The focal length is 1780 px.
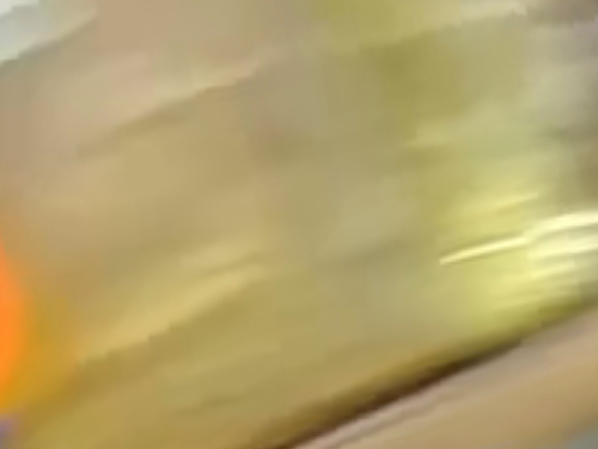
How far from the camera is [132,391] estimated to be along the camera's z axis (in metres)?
0.676

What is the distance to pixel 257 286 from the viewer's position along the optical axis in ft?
2.263

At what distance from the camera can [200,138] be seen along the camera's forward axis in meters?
0.691

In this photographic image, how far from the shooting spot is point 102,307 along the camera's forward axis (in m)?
0.681

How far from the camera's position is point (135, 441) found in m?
0.691

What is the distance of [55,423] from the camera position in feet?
2.211

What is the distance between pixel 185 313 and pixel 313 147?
83mm

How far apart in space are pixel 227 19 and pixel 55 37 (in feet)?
0.218

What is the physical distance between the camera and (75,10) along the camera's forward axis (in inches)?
26.75

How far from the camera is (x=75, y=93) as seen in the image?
2.244ft

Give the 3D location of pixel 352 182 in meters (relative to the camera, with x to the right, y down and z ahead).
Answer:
(0.021, -0.016, 0.704)

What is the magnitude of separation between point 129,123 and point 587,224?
0.614 ft

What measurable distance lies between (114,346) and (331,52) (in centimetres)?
14.4

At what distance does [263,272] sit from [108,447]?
0.300ft

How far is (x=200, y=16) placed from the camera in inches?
27.06

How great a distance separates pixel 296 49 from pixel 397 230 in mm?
82

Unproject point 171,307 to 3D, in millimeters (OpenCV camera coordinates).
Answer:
(-49, 32, 682)

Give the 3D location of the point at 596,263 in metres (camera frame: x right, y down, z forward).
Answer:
(0.119, 0.016, 0.713)
